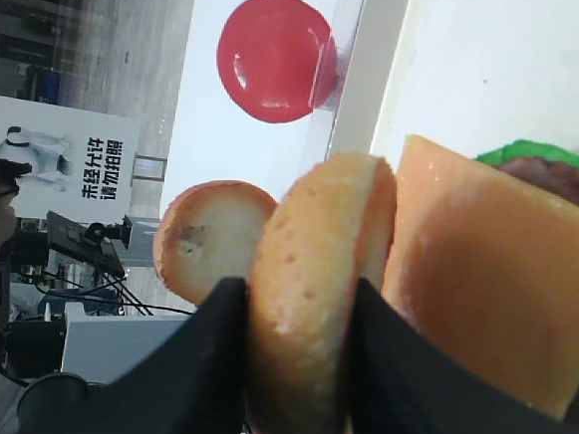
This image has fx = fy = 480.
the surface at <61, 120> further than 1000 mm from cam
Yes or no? yes
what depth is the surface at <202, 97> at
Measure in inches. 23.7 in
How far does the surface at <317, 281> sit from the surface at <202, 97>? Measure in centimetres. 54.5 cm
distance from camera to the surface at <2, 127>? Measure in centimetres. 239.2 cm
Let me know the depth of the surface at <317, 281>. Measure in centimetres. 9.4 cm
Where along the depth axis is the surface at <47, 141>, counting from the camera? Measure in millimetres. 2502 mm
